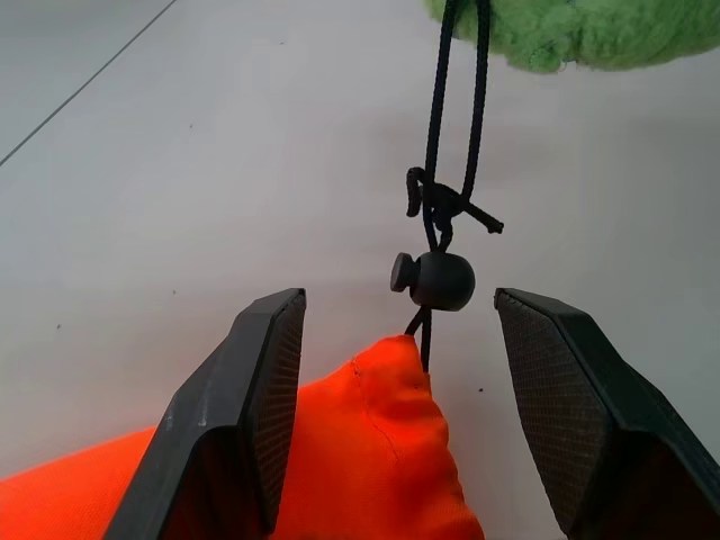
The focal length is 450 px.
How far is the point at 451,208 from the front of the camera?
0.350 ft

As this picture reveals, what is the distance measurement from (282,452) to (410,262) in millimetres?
49

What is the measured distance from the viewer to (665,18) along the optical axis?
9.5cm

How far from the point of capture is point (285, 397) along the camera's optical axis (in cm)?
8.1

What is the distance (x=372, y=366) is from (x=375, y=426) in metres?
0.015

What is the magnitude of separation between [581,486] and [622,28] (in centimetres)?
9.5

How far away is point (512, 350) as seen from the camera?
0.326 ft

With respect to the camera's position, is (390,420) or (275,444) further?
(390,420)

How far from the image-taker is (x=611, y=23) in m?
0.097

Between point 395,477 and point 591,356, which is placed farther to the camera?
point 395,477

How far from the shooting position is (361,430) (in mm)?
104

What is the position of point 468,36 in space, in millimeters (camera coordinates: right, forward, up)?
(27, 111, 60)

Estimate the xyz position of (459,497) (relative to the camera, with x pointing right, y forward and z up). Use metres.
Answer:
(0.022, 0.097, -0.050)

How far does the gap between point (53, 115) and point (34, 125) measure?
0.011 metres

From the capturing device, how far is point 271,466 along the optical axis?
0.069 meters

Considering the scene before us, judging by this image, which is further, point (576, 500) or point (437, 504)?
point (437, 504)

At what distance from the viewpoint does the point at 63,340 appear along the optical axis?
0.154m
